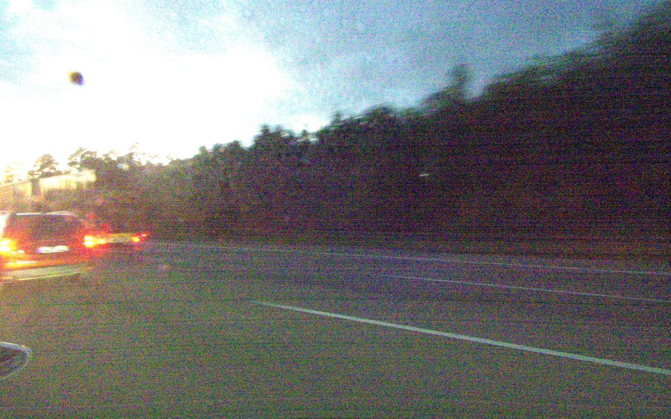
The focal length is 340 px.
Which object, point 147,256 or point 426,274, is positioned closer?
point 426,274

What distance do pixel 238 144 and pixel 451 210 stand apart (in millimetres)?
42477

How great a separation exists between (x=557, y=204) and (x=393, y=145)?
18432 mm

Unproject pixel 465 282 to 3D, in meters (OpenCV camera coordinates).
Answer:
(3.05, 1.52, 8.07)

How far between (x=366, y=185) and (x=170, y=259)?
79.5 ft

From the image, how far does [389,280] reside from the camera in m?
8.40

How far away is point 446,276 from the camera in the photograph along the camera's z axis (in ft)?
29.7

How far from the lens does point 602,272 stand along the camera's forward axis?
9.44 metres

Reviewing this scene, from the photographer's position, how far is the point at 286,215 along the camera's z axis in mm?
46887

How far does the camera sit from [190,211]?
6242 cm

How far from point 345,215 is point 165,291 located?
92.8 ft

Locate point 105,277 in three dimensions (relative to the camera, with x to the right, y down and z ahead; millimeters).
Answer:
(-4619, 1188, 6883)

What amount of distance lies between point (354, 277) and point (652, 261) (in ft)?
35.4

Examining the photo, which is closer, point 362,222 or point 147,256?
point 147,256

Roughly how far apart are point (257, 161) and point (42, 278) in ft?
151

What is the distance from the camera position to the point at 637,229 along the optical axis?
20.1 meters

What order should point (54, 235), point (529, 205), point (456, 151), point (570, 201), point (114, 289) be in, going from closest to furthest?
1. point (54, 235)
2. point (114, 289)
3. point (570, 201)
4. point (529, 205)
5. point (456, 151)

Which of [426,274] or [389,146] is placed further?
[389,146]

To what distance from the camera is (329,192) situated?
148 ft

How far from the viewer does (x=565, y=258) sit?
12853 mm

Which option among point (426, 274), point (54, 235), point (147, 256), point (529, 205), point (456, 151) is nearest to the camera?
point (54, 235)

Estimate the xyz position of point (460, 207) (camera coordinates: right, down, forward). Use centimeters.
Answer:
(1051, -66, 2900)

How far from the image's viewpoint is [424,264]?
11222 mm
